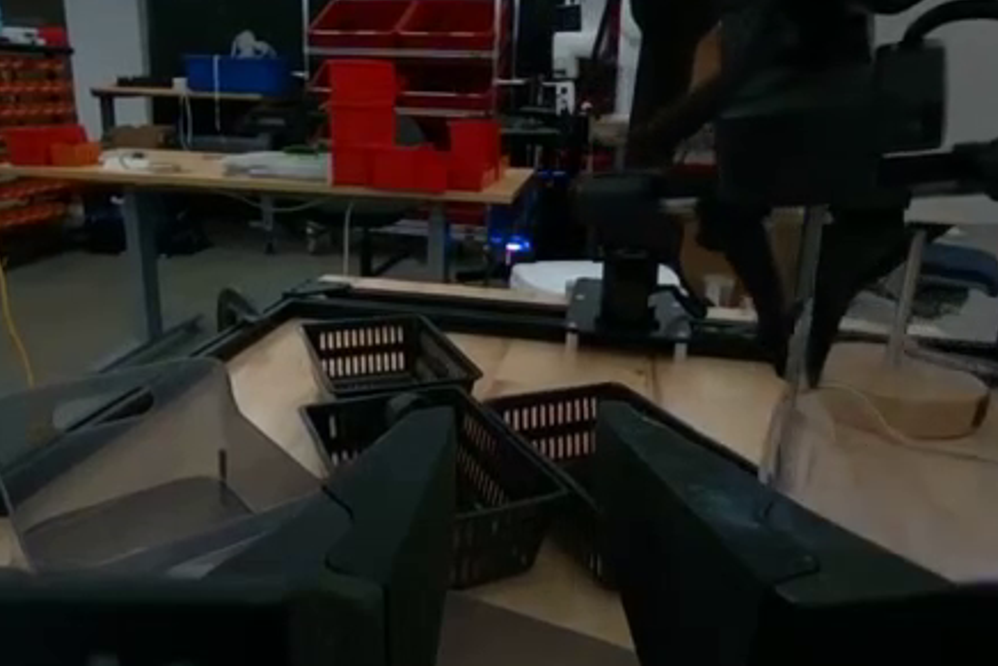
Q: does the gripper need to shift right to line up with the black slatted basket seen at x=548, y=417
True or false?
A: True.
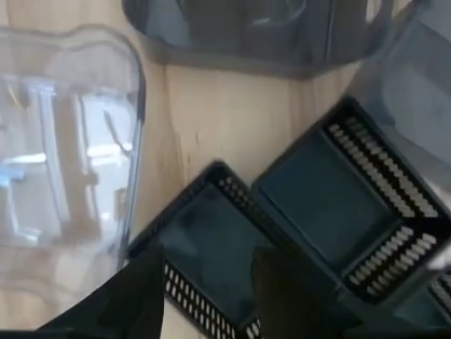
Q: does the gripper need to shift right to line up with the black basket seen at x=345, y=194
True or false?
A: True.
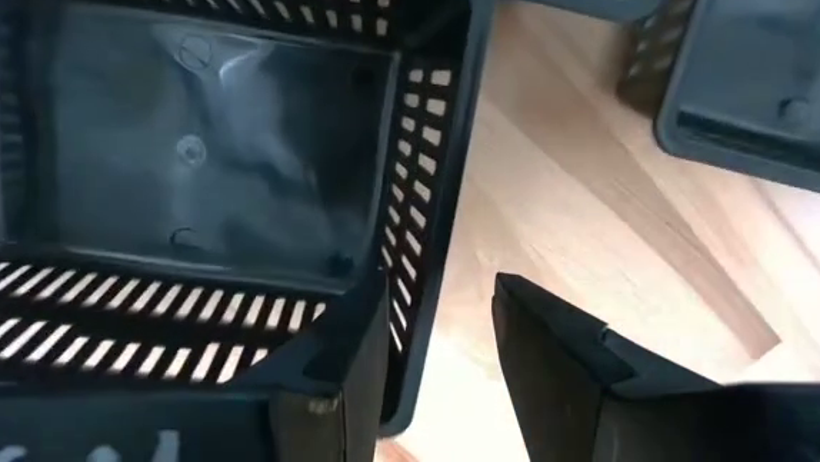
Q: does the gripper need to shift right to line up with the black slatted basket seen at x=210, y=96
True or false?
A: False.
